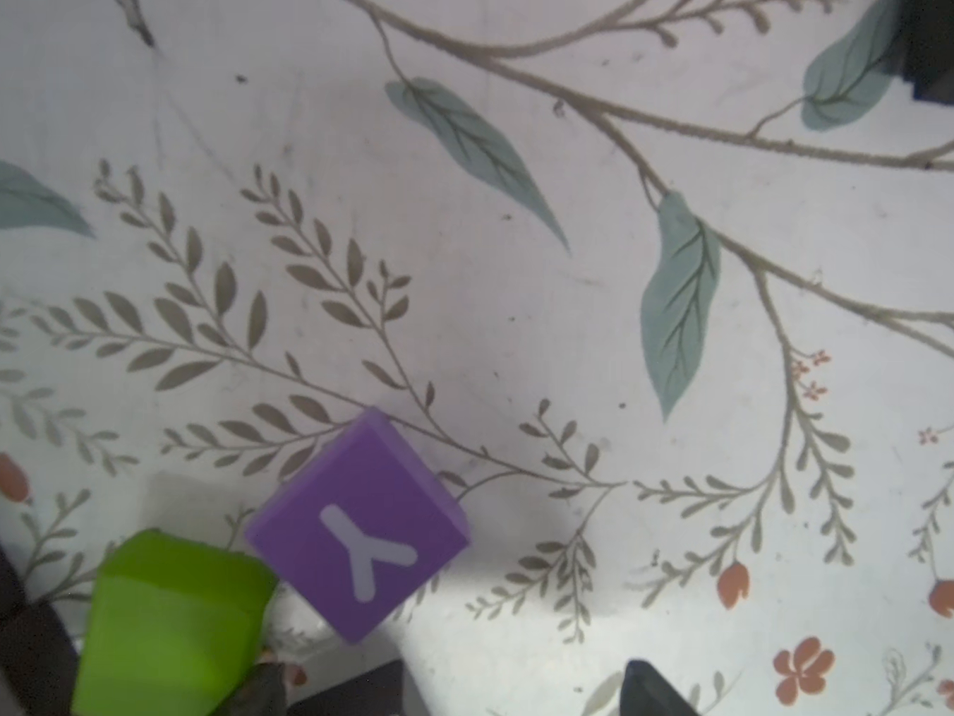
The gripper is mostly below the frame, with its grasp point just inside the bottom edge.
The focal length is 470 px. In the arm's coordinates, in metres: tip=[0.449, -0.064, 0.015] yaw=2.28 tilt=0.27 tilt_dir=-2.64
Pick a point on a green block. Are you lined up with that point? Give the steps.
Green block: pixel (173, 630)
Going straight down, the gripper lands at: (461, 633)
Error right in the image ≈ -0.054 m
Error up in the image ≈ 0.016 m
Image right, in the arm's axes = (cos(yaw), sin(yaw)) = (cos(2.28), sin(2.28)) = (-0.651, 0.759)
Image up, in the arm's axes = (-sin(yaw), cos(yaw)) = (-0.759, -0.651)
Move = error right × image right + error up × image up = -0.054 × (-0.651, 0.759) + 0.016 × (-0.759, -0.651) = (0.023, -0.051) m
New position = tip + move = (0.449, -0.064) + (0.023, -0.051) = (0.472, -0.115) m
Distance to move = √(0.023² + (-0.051)²) = 0.056 m
Lined up (within 0.02 m)? 0.056 ≥ 0.02, so no
